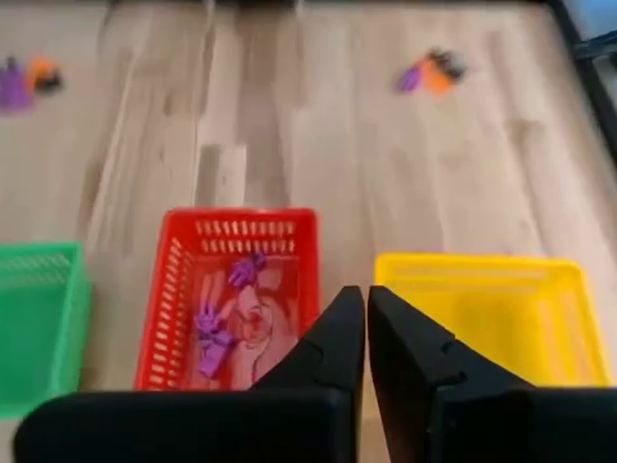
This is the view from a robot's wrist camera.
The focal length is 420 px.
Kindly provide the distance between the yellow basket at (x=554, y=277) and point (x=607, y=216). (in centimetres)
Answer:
Around 12.8 cm.
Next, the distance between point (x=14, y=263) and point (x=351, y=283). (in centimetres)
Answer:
About 25.5 cm.
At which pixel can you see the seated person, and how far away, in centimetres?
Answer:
I can't tell, because I don't see any seated person.
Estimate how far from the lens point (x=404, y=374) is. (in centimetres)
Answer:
Point (x=404, y=374) sits about 6.9 cm away.
